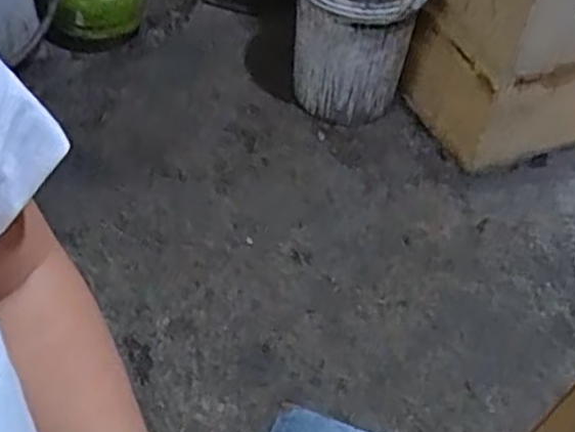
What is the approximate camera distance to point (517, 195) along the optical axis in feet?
5.84

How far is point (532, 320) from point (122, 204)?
0.91 metres

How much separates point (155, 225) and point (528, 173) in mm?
899

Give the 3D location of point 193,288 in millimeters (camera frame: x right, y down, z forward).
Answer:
(-188, 146, 1518)

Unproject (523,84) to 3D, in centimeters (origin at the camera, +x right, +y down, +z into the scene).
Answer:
(51.8, -28.8, 164.9)

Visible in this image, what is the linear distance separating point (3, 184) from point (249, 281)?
122.8cm

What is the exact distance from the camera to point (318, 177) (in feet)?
5.66

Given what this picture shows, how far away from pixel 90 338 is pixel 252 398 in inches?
40.62

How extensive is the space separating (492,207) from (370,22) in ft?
1.72

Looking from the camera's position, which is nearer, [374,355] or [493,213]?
[374,355]

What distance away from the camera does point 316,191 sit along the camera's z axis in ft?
5.52

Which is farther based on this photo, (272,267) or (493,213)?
(493,213)

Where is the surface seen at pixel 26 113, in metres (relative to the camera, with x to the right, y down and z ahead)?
(-0.108, -0.042, 0.315)

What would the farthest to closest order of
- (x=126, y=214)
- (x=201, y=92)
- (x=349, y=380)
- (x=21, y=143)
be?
1. (x=201, y=92)
2. (x=126, y=214)
3. (x=349, y=380)
4. (x=21, y=143)

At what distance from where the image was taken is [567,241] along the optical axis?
1.70 m

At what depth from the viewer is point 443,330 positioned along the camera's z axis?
59.47 inches

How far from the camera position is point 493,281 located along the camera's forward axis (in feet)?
5.32

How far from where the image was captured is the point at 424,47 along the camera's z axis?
1.74 meters

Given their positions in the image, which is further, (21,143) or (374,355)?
(374,355)

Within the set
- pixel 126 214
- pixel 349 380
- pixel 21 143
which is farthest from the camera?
pixel 126 214

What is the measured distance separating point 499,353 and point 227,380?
21.34 inches

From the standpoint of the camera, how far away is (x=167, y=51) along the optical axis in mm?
1848

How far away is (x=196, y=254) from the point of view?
5.135 ft
